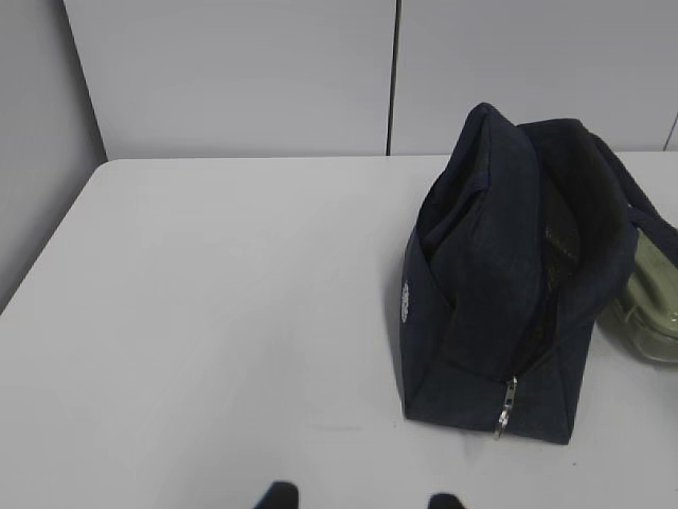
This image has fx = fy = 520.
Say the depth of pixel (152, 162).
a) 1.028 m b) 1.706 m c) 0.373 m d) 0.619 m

d

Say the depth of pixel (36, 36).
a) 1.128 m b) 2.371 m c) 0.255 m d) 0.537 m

d

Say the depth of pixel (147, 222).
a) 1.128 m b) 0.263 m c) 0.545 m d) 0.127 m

c

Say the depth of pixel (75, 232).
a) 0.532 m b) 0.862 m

a

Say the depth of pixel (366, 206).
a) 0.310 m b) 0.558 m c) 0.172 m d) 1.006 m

b

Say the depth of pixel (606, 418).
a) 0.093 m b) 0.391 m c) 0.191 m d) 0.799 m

b

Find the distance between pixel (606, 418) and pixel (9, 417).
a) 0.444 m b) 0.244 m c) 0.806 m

a

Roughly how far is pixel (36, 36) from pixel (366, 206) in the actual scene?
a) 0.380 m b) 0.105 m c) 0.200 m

a

